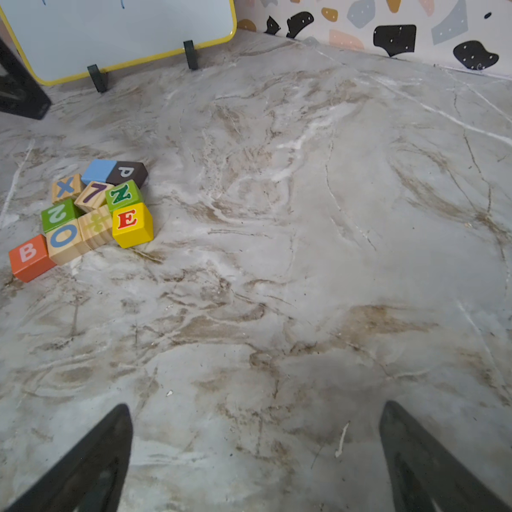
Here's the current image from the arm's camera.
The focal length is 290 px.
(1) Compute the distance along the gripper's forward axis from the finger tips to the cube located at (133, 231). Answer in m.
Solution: 0.162 meters
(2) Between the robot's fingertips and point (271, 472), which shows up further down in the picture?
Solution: Point (271, 472)
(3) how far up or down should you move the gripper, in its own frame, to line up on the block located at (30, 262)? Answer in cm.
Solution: 2.7 centimeters down
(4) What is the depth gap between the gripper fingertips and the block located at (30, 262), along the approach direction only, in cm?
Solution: 15.1 centimeters
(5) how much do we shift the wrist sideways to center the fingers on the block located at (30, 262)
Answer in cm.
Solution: 19.4 centimeters left
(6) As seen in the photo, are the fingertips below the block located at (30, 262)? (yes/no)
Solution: Yes
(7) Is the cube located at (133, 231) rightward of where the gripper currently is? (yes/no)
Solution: No
